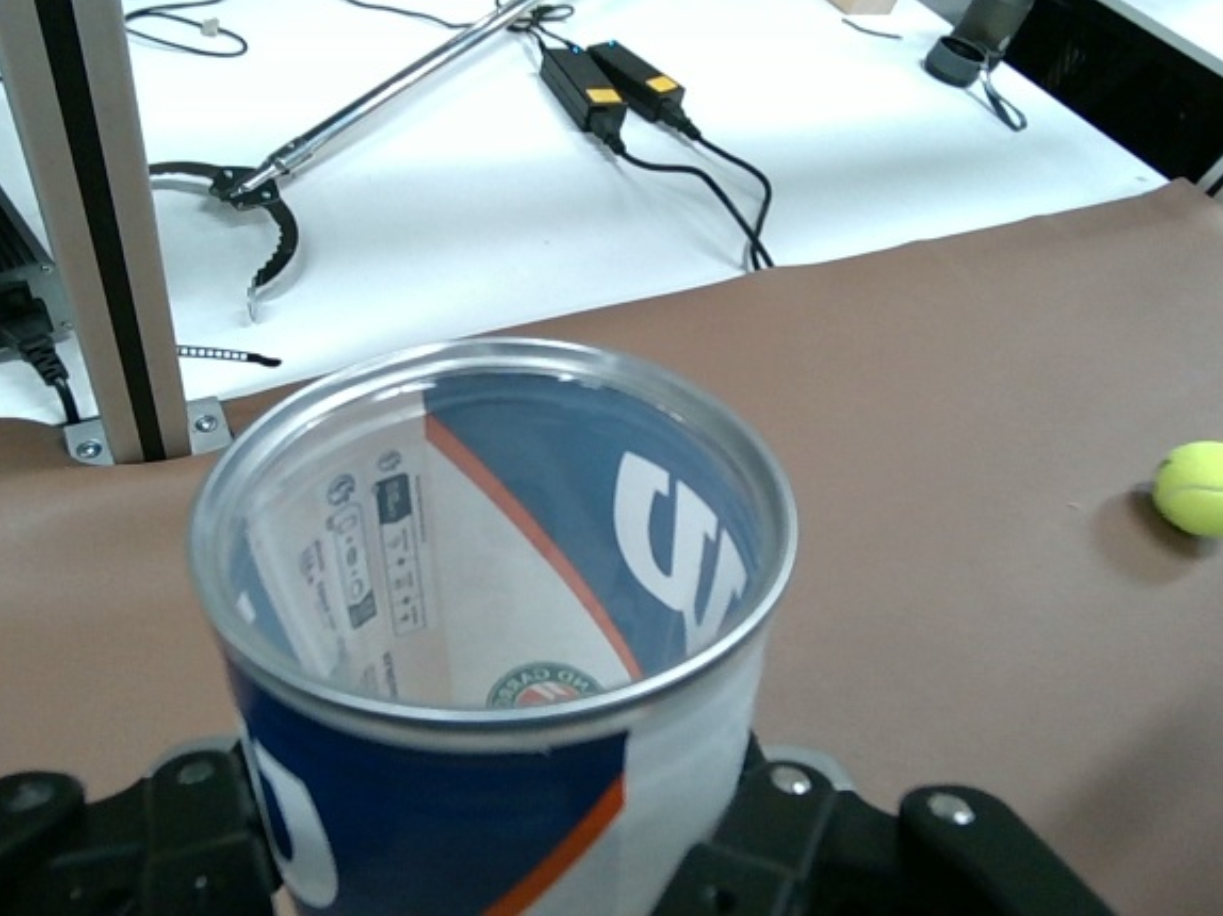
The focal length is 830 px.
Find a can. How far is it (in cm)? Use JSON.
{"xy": [488, 563], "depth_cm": 15.8}
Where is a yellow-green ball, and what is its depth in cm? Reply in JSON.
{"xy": [1194, 495], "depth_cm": 56.6}
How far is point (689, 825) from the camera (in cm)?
10.3
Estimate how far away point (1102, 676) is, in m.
0.492
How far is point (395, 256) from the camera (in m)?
0.599
